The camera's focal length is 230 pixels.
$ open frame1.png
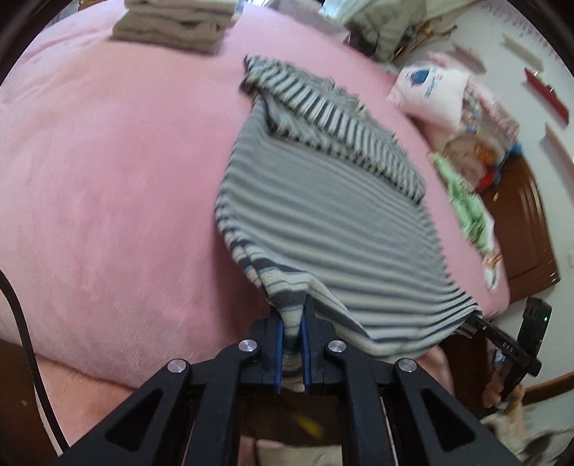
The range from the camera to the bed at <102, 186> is 13.6 cm.
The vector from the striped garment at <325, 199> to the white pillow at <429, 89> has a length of 97.8 cm.
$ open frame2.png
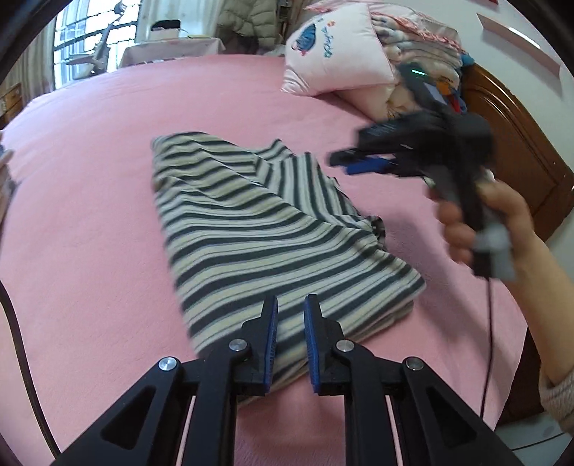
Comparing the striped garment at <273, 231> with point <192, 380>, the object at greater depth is the striped garment at <273, 231>.
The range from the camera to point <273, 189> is 27.6 cm.
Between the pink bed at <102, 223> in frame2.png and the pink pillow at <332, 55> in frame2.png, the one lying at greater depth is the pink pillow.
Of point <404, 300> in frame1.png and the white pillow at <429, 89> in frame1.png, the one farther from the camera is the white pillow at <429, 89> in frame1.png.
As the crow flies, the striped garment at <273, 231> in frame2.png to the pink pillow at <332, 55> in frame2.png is 64.0 cm.
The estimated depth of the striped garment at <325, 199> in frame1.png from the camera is 26.1 cm.
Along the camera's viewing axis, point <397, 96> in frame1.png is 86.9 cm out.
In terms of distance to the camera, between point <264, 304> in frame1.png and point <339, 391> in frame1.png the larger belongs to point <264, 304> in frame1.png.
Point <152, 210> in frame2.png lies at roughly 21.4 cm from the camera.
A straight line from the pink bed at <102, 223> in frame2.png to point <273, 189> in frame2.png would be 20.5 cm long.
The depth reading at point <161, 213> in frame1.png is 15.6 cm.
